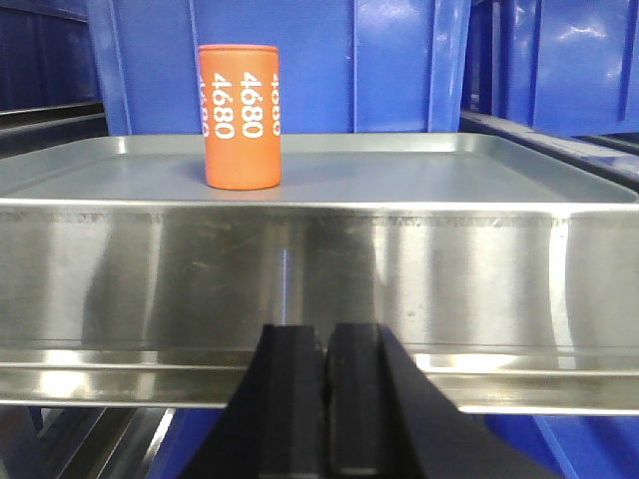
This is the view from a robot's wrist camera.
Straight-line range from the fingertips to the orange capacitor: 0.19 m.
